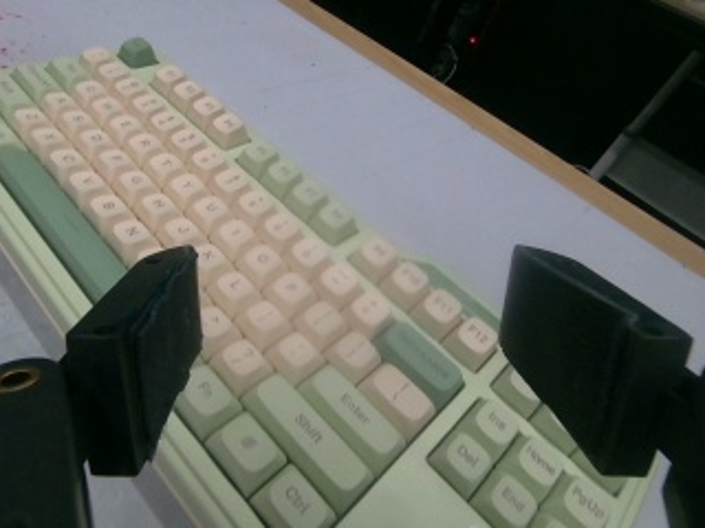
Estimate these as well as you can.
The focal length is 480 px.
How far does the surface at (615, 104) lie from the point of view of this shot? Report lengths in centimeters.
149.5 centimeters.
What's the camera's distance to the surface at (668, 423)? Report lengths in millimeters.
73 millimeters.
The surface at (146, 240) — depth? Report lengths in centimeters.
19.5 centimeters.
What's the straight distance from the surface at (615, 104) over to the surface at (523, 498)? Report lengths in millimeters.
1613 millimeters.
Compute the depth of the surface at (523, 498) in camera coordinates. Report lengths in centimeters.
16.7 centimeters.
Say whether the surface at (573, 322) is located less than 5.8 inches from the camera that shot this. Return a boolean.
True
